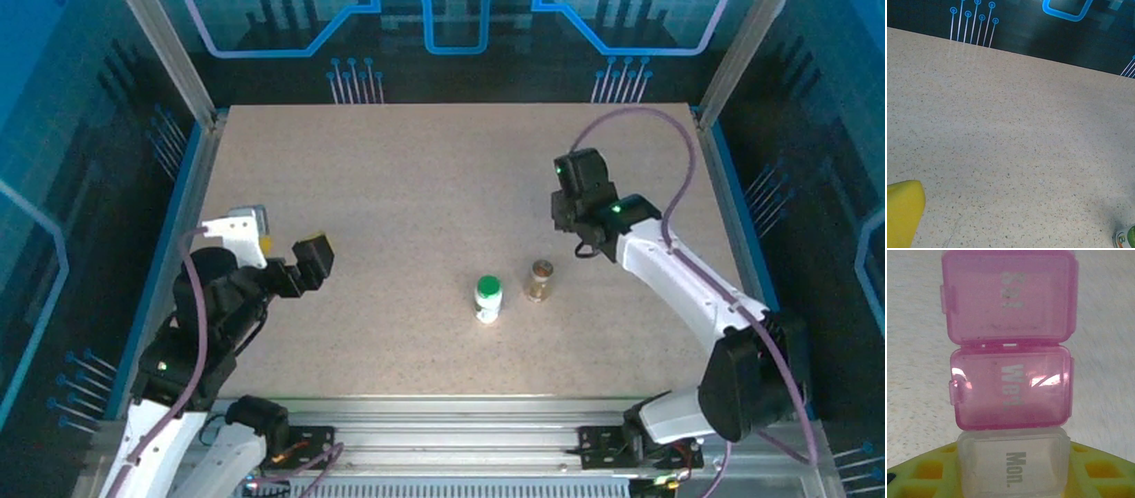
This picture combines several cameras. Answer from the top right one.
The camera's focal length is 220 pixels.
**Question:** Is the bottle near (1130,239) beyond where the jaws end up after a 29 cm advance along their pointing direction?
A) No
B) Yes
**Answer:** A) No

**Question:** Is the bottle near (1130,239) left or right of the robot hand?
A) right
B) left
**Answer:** A) right

